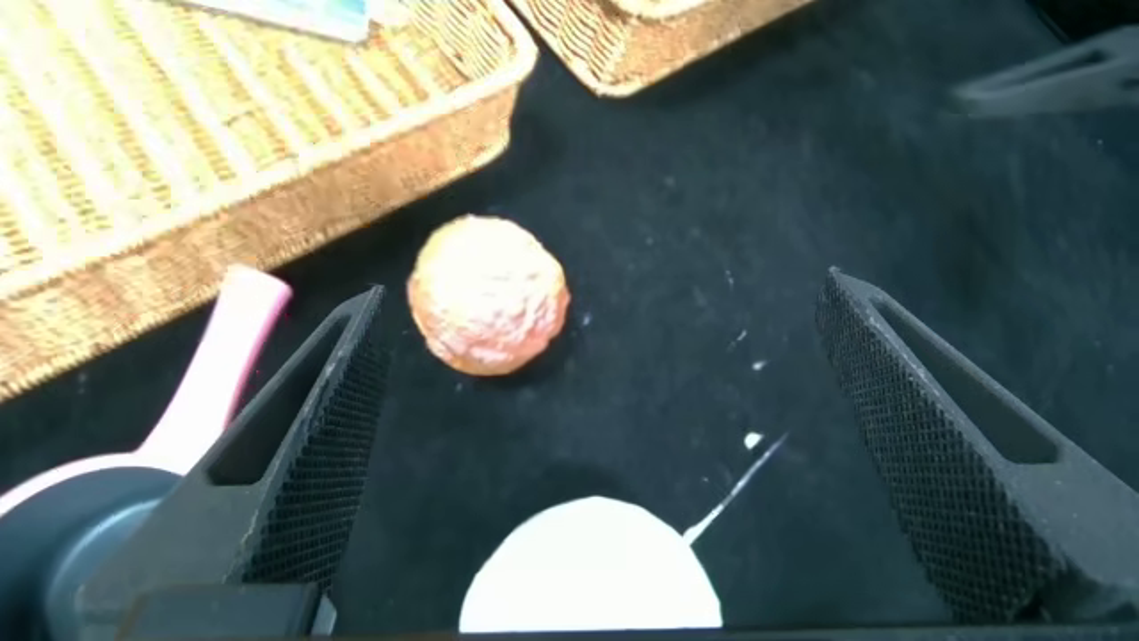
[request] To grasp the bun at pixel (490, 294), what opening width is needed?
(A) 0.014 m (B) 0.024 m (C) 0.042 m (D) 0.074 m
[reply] D
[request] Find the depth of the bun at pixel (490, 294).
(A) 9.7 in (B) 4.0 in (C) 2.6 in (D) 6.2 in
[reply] A
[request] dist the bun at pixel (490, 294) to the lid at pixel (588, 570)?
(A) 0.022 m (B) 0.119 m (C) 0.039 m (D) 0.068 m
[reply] B
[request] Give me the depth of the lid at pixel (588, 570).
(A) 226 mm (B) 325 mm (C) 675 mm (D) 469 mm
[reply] A
